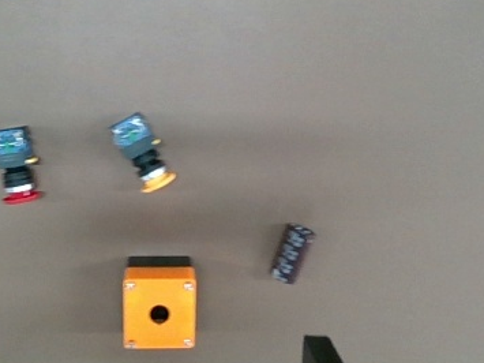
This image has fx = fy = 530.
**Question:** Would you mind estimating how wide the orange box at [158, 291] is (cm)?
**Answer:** roughly 7.4 cm

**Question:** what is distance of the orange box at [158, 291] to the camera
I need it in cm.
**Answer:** roughly 53.8 cm

